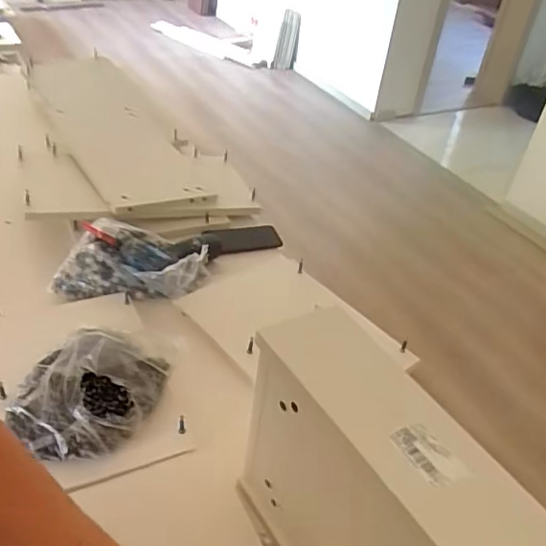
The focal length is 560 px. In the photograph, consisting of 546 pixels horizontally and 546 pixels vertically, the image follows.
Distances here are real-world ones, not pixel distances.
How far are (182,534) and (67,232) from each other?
2.525 feet

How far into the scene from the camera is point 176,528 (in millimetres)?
691

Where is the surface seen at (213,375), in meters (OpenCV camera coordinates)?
(-0.096, 0.165, 0.881)

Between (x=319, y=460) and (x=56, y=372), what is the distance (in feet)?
1.311

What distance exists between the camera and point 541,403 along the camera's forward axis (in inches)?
93.16

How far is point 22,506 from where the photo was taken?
38.9 cm

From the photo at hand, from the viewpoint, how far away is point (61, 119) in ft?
5.255

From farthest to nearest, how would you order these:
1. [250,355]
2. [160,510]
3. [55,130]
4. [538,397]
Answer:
[538,397] → [55,130] → [250,355] → [160,510]

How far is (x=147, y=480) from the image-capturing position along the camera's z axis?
2.369 ft

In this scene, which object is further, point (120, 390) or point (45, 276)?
point (45, 276)

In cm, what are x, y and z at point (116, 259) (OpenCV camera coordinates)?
(-30.0, -2.4, 106.1)

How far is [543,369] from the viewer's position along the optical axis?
2.443m

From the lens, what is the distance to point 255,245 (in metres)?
1.291

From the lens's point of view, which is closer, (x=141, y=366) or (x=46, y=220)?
(x=141, y=366)

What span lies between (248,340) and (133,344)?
0.644ft

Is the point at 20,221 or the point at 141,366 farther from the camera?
the point at 20,221

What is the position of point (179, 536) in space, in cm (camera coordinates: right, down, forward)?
(-11.9, 33.8, 68.4)

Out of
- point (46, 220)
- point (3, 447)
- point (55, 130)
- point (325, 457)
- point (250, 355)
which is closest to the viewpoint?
point (3, 447)

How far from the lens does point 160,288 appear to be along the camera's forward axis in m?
1.032

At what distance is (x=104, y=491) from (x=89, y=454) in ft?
0.174

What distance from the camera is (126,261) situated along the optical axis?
1053 mm

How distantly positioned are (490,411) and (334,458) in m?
1.932

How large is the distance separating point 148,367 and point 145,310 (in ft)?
0.642
